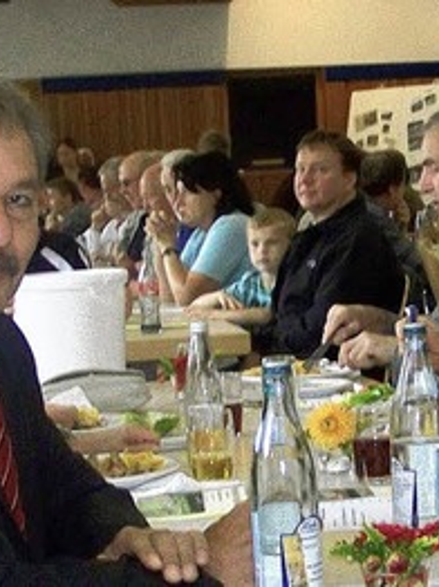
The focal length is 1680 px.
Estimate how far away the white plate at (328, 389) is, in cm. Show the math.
Edge pixels: (296, 388), (352, 388)
True span: about 13.4 cm
Span in the image = 352 - 296 = 56 px
Distance = focal length * true span / span in the image = 1680 * 13.4 / 56 = 402.0 cm
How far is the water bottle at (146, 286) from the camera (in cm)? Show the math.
Edge pixels: (145, 239), (154, 333)
True span: about 33.8 cm
Span in the image = sqrt((154 - 145)^2 + (333 - 239)^2) = 94 px
Distance = focal length * true span / span in the image = 1680 * 33.8 / 94 = 604.1 cm
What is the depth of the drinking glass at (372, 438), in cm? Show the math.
Edge pixels: (372, 405), (372, 481)
True span: about 13.1 cm
Span in the image = 481 - 405 = 76 px
Distance = focal length * true span / span in the image = 1680 * 13.1 / 76 = 289.6 cm
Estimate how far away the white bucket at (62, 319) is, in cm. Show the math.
Edge pixels: (45, 272), (45, 384)
True span: about 27.6 cm
Span in the image = 384 - 272 = 112 px
Distance = focal length * true span / span in the image = 1680 * 27.6 / 112 = 414.0 cm
